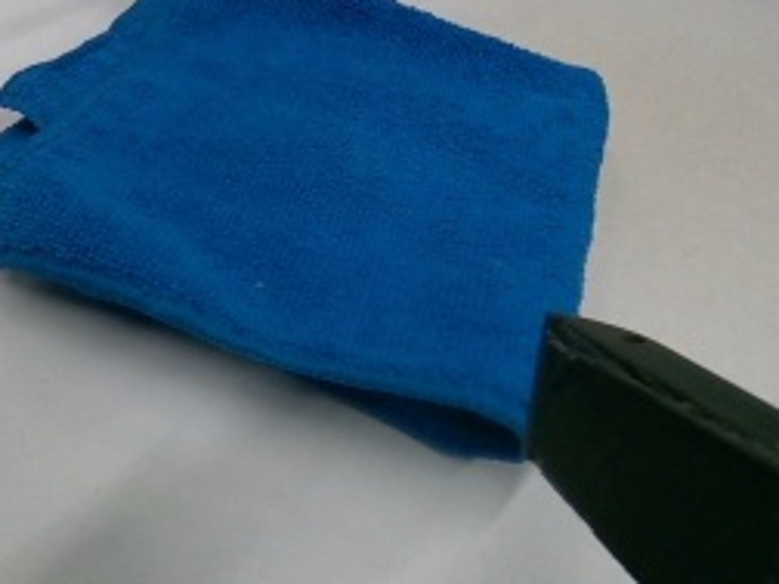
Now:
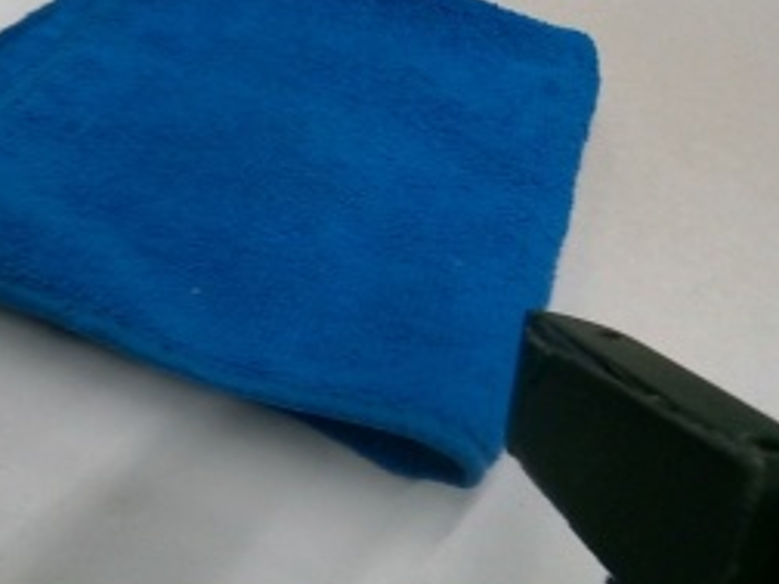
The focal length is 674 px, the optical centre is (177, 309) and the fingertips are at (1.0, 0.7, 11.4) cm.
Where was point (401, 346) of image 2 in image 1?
[454, 333]
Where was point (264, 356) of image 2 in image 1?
[328, 341]
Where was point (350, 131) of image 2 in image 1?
[389, 150]
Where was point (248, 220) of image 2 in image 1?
[302, 225]
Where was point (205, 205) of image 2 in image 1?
[261, 211]
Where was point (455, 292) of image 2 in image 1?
[499, 288]
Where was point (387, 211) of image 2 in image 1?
[428, 219]
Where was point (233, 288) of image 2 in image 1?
[294, 283]
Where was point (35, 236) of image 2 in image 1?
[113, 230]
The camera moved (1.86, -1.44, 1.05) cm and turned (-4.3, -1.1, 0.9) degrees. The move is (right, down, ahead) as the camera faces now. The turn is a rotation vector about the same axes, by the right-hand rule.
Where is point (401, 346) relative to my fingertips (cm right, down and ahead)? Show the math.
Match in image 1: (454, 333)
Lens distortion: small
Corrected for the turn = (454, 333) rotated by (4.3, 1.1, -0.9) degrees = (469, 278)
Parallax in x = 469 - 401 = 68 px
Pixels from centre = 469 - 177 = 292 px
Depth = (focal length * move right - pixels from centre * move ahead) / parallax = (674 * 1.86 - 292 * 1.05) / 68 = (1253.64 - 306.6) / 68 = 947.04 / 68 = 13.9 cm
Right of the camera = (x - centre x) * depth / focal length = (401 - 177) * 13.9 / 674 = 4.6 cm
Down from the camera = (y - centre y) * depth / focal length = (346 - 309) * 13.9 / 674 = 0.8 cm
From the fingertips = (right, down, depth) - fingertips = (4.6, 0.8, 13.9) - (1.0, 0.7, 11.4) = (3.6, 0.1, 2.5) cm
Would the fingertips close on that exact spot? no
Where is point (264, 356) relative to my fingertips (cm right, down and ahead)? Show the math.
Match in image 1: (328, 341)
Lens distortion: small
Corrected for the turn = (328, 341) rotated by (4.3, 1.1, -0.9) degrees = (342, 288)
Parallax in x = 342 - 264 = 78 px
Pixels from centre = 342 - 177 = 165 px
Depth = (focal length * move right - pixels from centre * move ahead) / parallax = (674 * 1.86 - 165 * 1.05) / 78 = (1253.64 - 173.25) / 78 = 1080.39 / 78 = 13.9 cm
Right of the camera = (x - centre x) * depth / focal length = (264 - 177) * 13.9 / 674 = 1.8 cm
Down from the camera = (y - centre y) * depth / focal length = (356 - 309) * 13.9 / 674 = 1.0 cm
From the fingertips = (right, down, depth) - fingertips = (1.8, 1.0, 13.9) - (1.0, 0.7, 11.4) = (0.8, 0.3, 2.5) cm
Would the fingertips close on that exact spot? no
